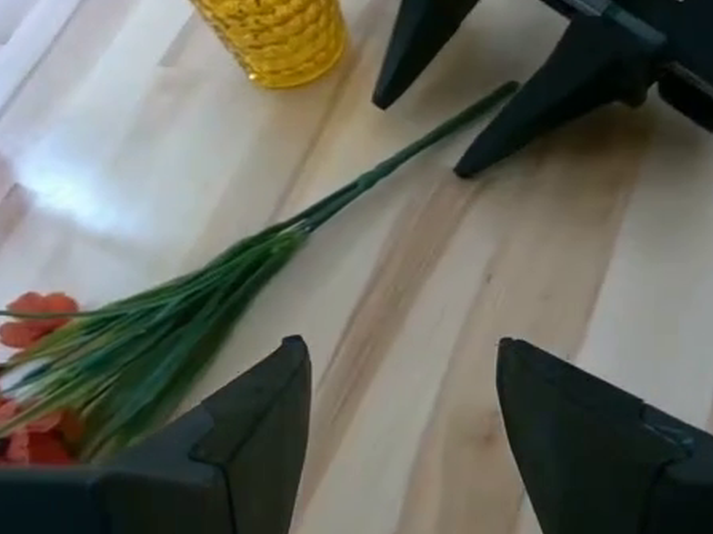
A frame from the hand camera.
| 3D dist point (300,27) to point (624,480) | 0.231 m |
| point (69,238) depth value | 0.266 m |
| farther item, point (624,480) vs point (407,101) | Point (407,101) |
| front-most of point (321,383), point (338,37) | Point (321,383) |
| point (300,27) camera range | 0.239 m |
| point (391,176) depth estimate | 0.236 m |
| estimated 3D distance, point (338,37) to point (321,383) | 0.173 m |
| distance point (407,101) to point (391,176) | 0.042 m |
